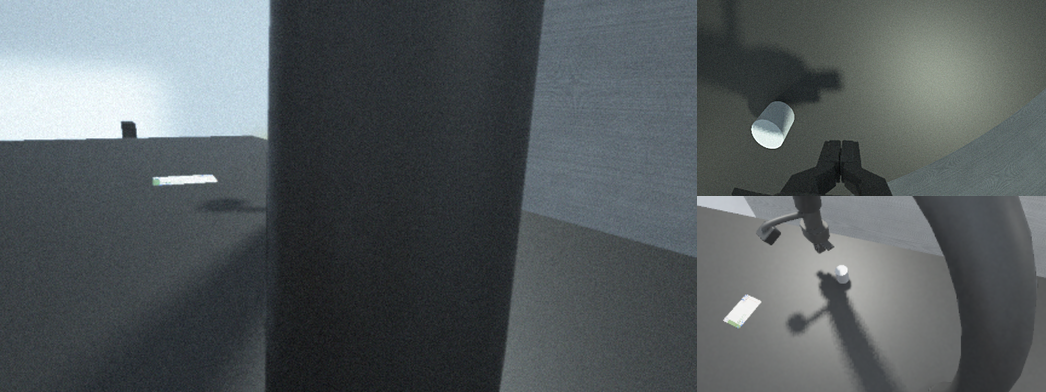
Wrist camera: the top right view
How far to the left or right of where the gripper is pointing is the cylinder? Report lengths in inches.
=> Should be 2.6 in to the left.
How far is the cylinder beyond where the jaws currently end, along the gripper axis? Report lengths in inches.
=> Looks like 1.1 in.
